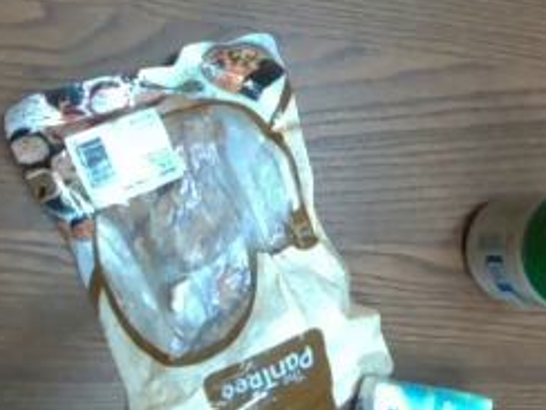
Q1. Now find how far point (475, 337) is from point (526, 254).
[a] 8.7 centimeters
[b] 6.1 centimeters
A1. a

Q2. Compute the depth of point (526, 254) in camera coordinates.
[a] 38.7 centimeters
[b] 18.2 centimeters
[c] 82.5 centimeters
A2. a

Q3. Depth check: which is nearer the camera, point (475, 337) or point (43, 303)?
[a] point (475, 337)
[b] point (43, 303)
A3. b

